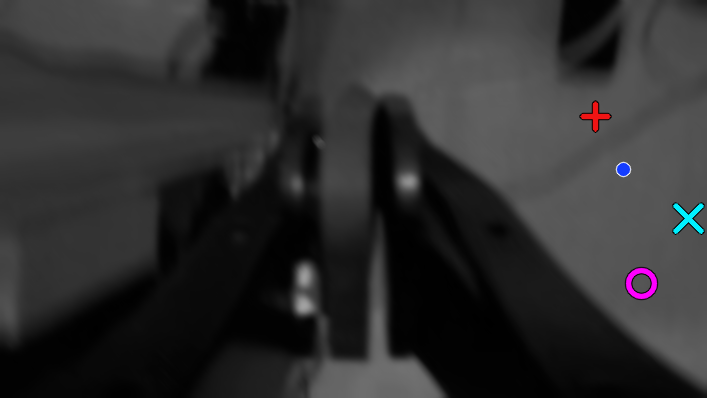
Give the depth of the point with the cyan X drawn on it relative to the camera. 87.5 cm.
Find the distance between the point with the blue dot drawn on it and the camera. 86.9 cm.
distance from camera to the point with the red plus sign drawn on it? 86.1 cm.
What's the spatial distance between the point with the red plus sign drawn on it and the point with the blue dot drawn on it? 8.6 cm.
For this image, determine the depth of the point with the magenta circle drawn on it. 89.0 cm.
